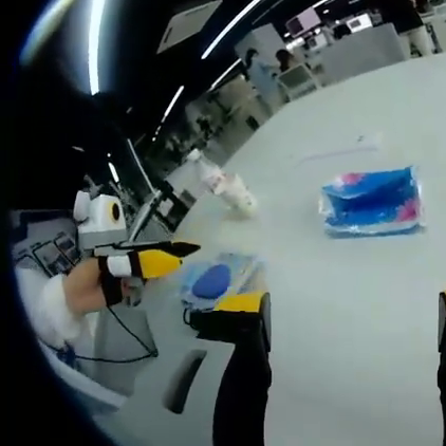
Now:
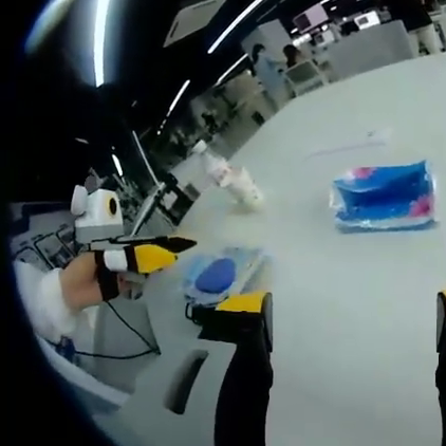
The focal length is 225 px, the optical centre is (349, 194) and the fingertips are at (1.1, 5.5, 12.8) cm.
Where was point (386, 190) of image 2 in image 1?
[373, 196]
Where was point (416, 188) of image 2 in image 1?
[402, 193]
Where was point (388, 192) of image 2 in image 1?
[375, 198]
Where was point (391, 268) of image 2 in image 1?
[380, 272]
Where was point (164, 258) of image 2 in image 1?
[168, 263]
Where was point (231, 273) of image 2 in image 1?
[227, 278]
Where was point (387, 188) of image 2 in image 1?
[374, 194]
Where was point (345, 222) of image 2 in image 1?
[334, 227]
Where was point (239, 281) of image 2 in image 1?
[234, 286]
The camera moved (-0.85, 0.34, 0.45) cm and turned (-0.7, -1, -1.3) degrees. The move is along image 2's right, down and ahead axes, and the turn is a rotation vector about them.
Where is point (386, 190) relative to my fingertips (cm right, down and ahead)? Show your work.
Match in image 1: (373, 196)
Lens distortion: small
Without the rotation = (373, 196) rotated by (0.7, 1, 1.3) degrees = (377, 194)
Disparity in x = 377 - 386 = -9 px, too small to triangulate
Depth by eye ≈ 27.4 cm
Right of the camera = (x - centre x) × depth / focal length = (386 - 349) × 27.4 / 225 = 4.5 cm
Down from the camera = (y - centre y) × depth / focal length = (190 - 194) × 27.4 / 225 = -0.5 cm
Offset = (right, down, depth) - fingertips = (4.5, -0.5, 27.4) - (1.1, 5.5, 12.8) = (3.4, -6.0, 14.6) cm
Between the fingers? no
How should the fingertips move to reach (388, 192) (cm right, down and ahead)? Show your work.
Match in image 1: (375, 198)
Lens distortion: small
Without the rotation = (375, 198) rotated by (0.7, 1, 1.3) degrees = (379, 196)
Disparity in x = 379 - 388 = -9 px, too small to triangulate
Depth by eye ≈ 27.4 cm
Right of the camera ≈ 4.8 cm
Down from the camera ≈ -0.1 cm
Offset = (right, down, depth) - fingertips = (4.8, -0.1, 27.4) - (1.1, 5.5, 12.8) = (3.7, -5.6, 14.6) cm
Between the fingers? no
